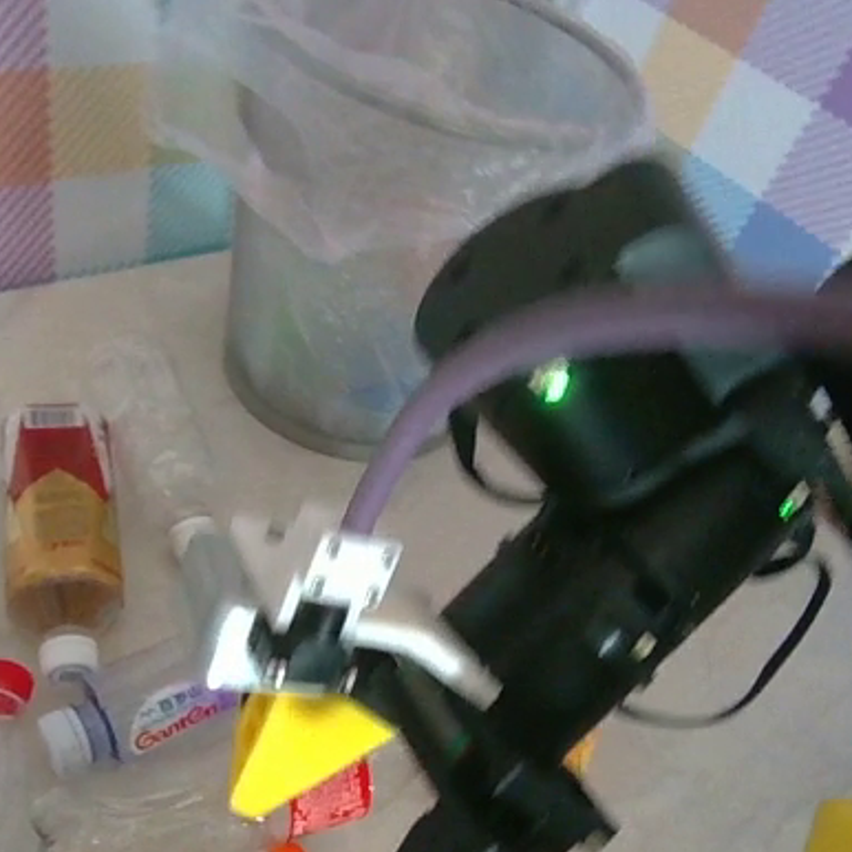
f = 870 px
[request] In the camera view, is neither 'the gripper is right of the orange juice bottle @ (60,506)' nor 'the orange juice bottle @ (60,506) is left of the gripper' false?
[reply] Yes.
[request] If the camera pans right, will the orange juice bottle @ (60,506) drift toward the middle of the frame?
[reply] No.
